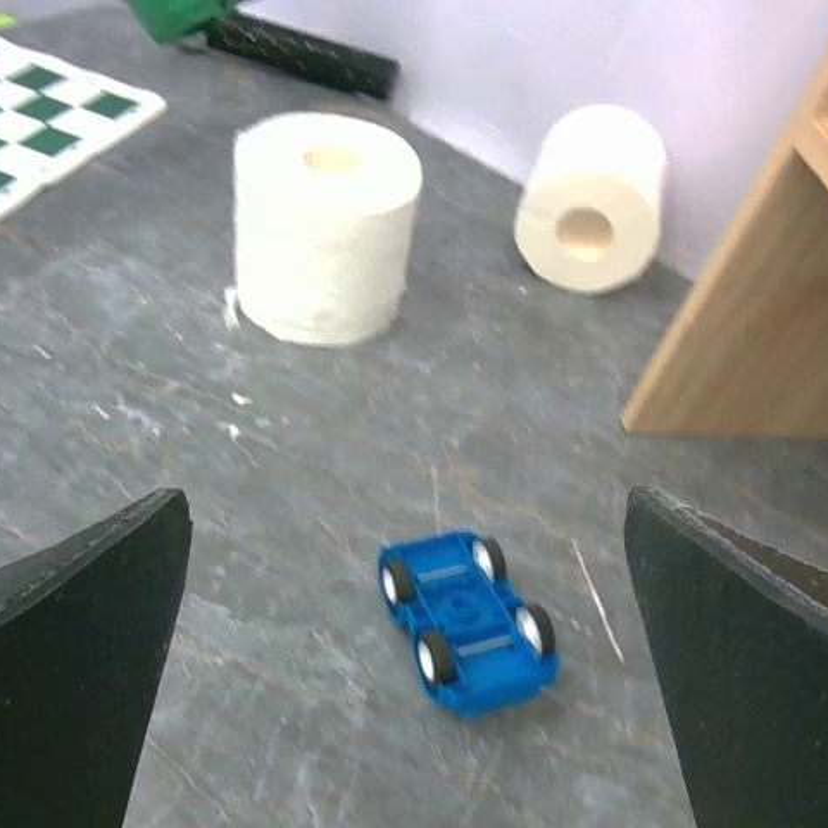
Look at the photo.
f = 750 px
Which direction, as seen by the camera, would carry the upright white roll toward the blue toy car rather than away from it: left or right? Right.
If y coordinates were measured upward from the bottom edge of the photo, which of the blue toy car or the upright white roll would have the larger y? The upright white roll.
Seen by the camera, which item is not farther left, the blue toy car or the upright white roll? The blue toy car.
